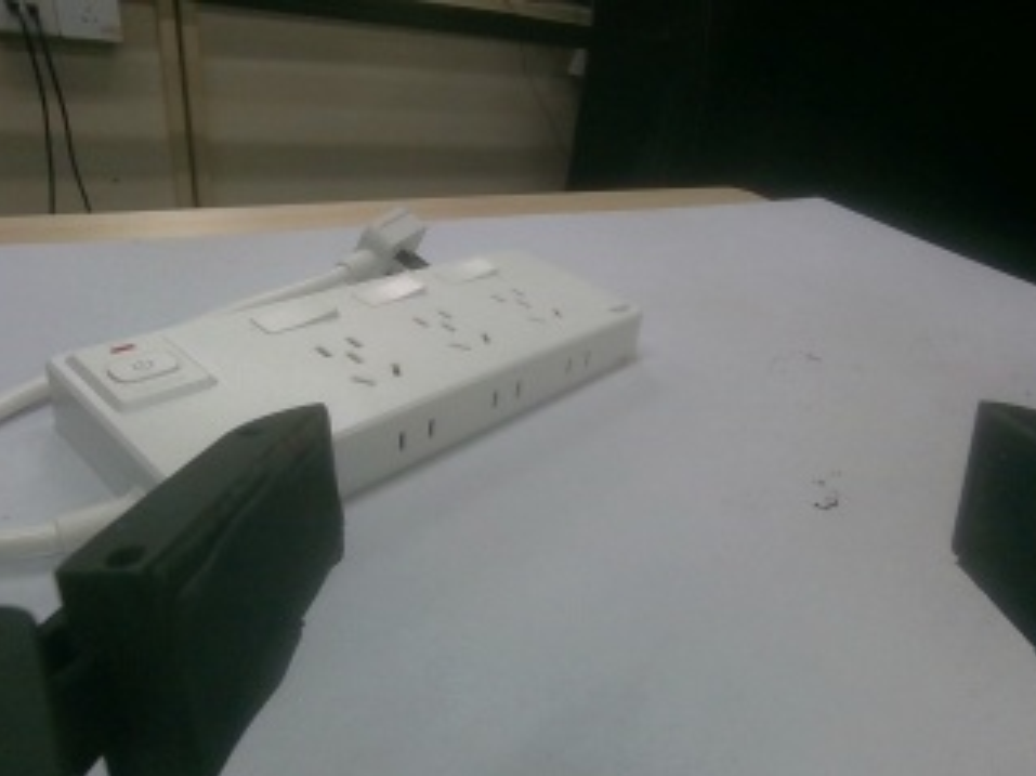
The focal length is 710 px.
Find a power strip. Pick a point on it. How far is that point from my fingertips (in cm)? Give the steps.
Where the fingertips would meet: pixel (638, 436), depth ≈ 11.4 cm
Power strip: pixel (427, 349), depth ≈ 26.3 cm
Ahead = object depth - fingertip depth = 26.3 - 11.4 = 14.9 cm
Right of the fingertips ≈ -6.6 cm
Down from the fingertips ≈ -2.3 cm
Straight-line distance = sqrt(ahead^2 + right^2 + down^2) = sqrt(14.9^2 + (-6.6)^2 + (-2.3)^2) = 16.5 cm
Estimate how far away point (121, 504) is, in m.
0.19
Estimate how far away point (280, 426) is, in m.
0.08
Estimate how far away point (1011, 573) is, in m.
0.08
